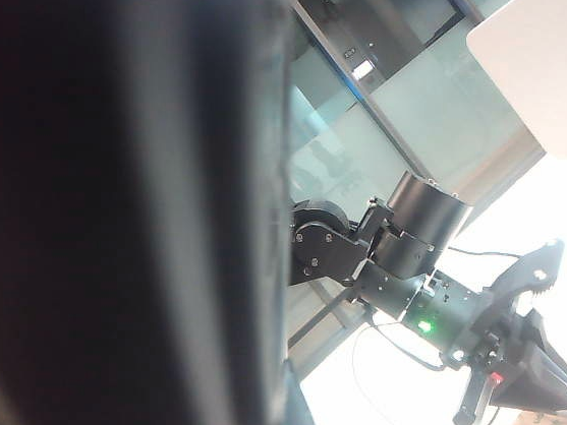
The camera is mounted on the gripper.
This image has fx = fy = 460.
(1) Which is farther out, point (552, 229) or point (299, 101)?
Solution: point (299, 101)
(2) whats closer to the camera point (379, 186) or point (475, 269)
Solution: point (475, 269)
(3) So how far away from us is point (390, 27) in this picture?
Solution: 3.19 m
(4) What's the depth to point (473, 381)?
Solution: 0.33 m
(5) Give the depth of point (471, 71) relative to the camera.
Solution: 3.27 m
